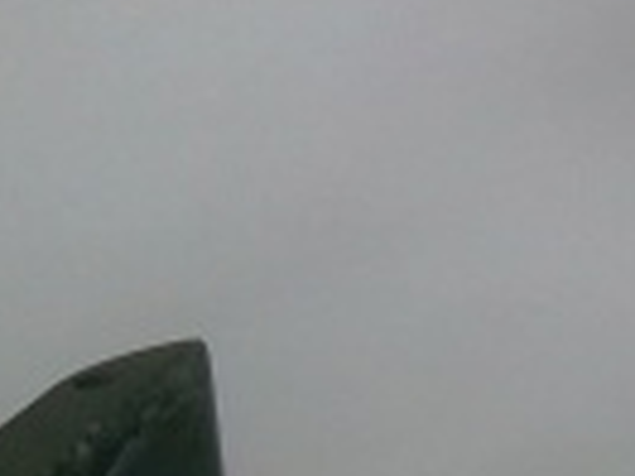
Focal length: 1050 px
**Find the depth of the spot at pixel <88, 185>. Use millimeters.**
247mm or so.

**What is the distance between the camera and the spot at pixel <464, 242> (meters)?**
The spot at pixel <464, 242> sits about 0.235m away.

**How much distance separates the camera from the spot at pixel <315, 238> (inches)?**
Roughly 9.3in.

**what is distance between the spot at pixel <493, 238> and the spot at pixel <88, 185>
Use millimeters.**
About 88mm apart.

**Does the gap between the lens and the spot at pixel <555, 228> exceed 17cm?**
yes

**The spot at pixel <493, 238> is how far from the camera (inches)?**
Close to 9.3in.

